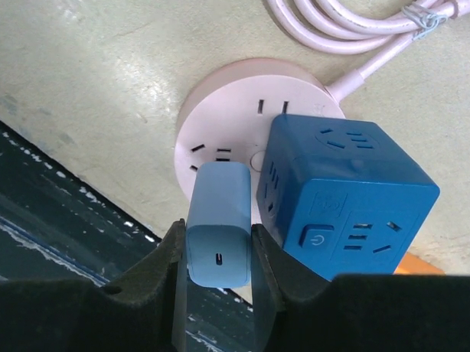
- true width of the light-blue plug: 0.026 m
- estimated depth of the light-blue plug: 0.132 m
